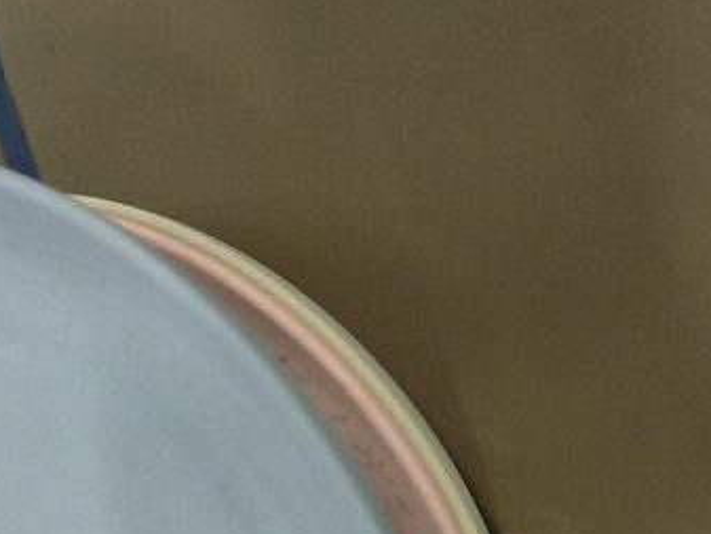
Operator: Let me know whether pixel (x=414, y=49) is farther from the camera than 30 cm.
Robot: No.
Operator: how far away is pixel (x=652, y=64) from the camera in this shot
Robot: Approximately 18.6 cm.
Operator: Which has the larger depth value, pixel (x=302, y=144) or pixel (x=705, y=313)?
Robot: Pixel (x=302, y=144).
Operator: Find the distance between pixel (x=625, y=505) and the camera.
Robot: Approximately 19.8 cm.
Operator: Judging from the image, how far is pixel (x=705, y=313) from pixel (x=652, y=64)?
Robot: Approximately 4.8 cm.
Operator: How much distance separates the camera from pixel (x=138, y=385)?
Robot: Approximately 19.9 cm.
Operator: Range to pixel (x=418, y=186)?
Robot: Approximately 21.1 cm.
